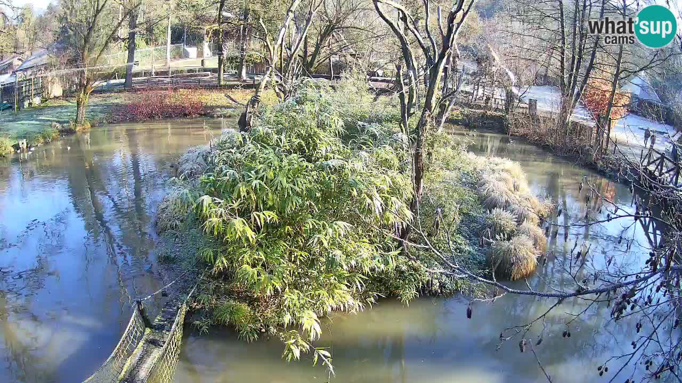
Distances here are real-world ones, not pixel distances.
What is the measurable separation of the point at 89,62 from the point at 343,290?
58.7 ft

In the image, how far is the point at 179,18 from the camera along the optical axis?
2359cm

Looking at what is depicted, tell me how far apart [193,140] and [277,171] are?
35.7ft

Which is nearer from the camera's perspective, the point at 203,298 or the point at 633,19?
the point at 203,298

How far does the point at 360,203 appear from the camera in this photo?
229 inches

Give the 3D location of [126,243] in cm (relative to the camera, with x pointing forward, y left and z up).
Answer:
(844, 342, -83)

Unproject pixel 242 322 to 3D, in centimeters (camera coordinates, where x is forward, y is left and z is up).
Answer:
(605, 112, -149)

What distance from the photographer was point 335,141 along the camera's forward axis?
624 centimetres

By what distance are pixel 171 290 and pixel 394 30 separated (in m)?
4.64

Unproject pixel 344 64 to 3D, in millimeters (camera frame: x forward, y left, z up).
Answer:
(23688, -178, 5694)

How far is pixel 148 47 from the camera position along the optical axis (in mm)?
29656

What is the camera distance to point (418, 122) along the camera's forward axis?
7543 mm

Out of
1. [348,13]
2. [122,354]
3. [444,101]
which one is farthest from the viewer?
[348,13]

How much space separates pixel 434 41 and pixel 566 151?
357 inches

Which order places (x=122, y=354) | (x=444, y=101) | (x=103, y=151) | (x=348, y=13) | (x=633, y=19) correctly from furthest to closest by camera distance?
1. (x=348, y=13)
2. (x=103, y=151)
3. (x=633, y=19)
4. (x=444, y=101)
5. (x=122, y=354)

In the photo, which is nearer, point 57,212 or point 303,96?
point 303,96

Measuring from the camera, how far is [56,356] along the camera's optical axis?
5.74m

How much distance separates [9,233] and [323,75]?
675 inches

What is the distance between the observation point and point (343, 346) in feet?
20.3

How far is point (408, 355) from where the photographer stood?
20.2 ft

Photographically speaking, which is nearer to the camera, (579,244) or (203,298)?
(203,298)

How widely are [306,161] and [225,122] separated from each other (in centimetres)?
1331

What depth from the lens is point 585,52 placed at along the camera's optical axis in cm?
1617
